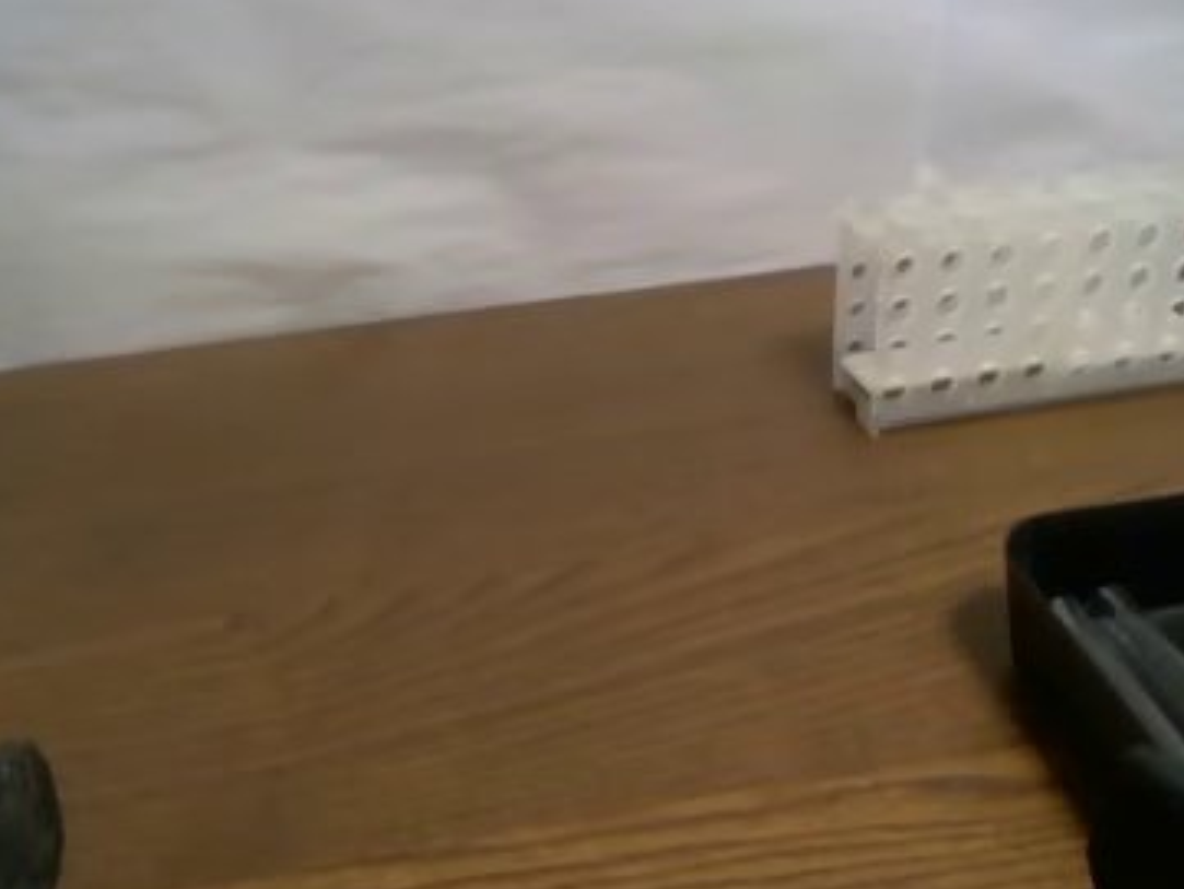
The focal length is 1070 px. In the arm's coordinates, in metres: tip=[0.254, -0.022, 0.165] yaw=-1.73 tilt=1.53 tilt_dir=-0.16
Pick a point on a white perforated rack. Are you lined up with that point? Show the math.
White perforated rack: at (1031, 290)
Where the gripper would land if lowered vertically: below the image
Offset right in the image ≈ 0.182 m
Offset up in the image ≈ 0.373 m
Image right, in the arm's axes = (cos(yaw), sin(yaw)) = (cos(-1.73), sin(-1.73)) = (-0.159, -0.987)
Image up, in the arm's axes = (-sin(yaw), cos(yaw)) = (0.987, -0.159)
Move = offset right * image right + offset up * image up = 0.182 * (-0.159, -0.987) + 0.373 * (0.987, -0.159) = (0.339, -0.239) m
Target = tip + move = (0.254, -0.022) + (0.339, -0.239) = (0.593, -0.261) m
Length of the move = sqrt(0.339^2 + (-0.239)^2) = 0.415 m
Lined up (within 0.02 m)? 0.415 >= 0.02, so no
